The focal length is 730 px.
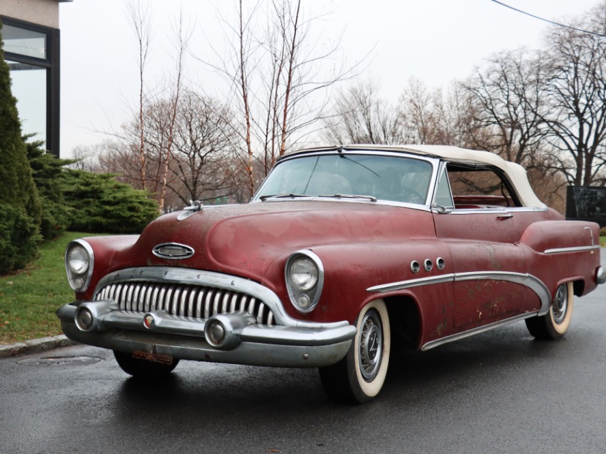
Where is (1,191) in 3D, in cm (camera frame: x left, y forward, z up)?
(439, 1067, 52)

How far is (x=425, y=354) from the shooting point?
21.5 ft

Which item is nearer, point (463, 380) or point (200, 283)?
point (200, 283)

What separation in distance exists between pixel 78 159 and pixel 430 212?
39.8ft

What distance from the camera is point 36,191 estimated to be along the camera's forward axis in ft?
38.3

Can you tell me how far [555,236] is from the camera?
22.5 ft

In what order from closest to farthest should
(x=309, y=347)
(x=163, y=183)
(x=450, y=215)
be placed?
(x=309, y=347), (x=450, y=215), (x=163, y=183)

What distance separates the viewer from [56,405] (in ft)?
15.4

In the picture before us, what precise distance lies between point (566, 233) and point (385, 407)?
131 inches

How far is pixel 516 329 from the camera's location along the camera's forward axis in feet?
26.3

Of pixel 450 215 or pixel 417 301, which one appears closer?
pixel 417 301

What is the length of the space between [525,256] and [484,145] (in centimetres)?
4109

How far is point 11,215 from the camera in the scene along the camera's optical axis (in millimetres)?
10328

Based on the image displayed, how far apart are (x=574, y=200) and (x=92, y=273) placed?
35329 millimetres

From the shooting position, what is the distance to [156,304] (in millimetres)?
4413

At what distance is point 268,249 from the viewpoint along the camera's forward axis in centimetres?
437

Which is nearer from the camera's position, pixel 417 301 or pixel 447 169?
pixel 417 301

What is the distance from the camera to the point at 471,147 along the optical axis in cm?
4498

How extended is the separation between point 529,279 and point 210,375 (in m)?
2.85

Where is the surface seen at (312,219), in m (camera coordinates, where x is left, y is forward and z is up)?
(-0.06, 4.76, 0.05)

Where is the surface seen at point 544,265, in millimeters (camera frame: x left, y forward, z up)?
(-2184, 6593, -349)

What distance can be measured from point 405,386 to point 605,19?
42.5 meters

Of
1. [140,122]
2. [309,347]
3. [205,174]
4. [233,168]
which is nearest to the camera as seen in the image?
[309,347]
